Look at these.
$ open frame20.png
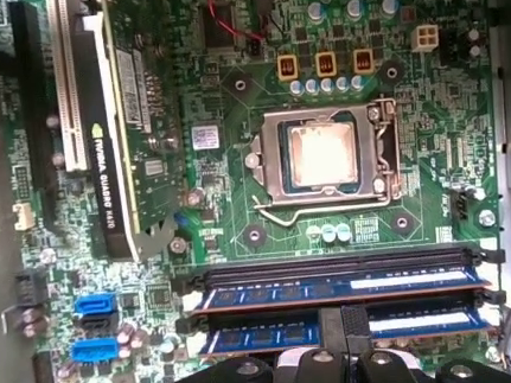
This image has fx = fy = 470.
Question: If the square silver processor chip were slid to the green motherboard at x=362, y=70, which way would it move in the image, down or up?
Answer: up

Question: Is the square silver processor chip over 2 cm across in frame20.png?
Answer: yes

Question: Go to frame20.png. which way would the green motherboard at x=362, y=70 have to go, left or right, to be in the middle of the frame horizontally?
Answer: left

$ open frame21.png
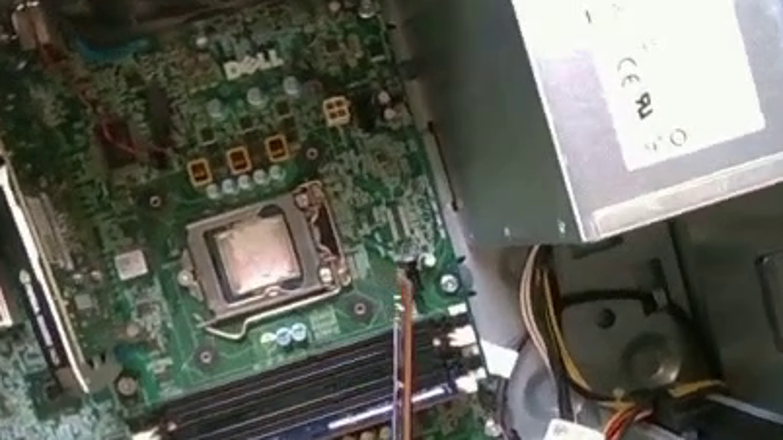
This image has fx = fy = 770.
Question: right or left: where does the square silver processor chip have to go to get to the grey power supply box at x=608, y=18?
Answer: right

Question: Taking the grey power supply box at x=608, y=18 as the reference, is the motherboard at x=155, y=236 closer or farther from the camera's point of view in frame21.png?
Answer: farther

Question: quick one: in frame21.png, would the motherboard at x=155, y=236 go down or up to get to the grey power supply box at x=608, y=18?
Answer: up

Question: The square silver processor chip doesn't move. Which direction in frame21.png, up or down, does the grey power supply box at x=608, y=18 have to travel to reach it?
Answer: down

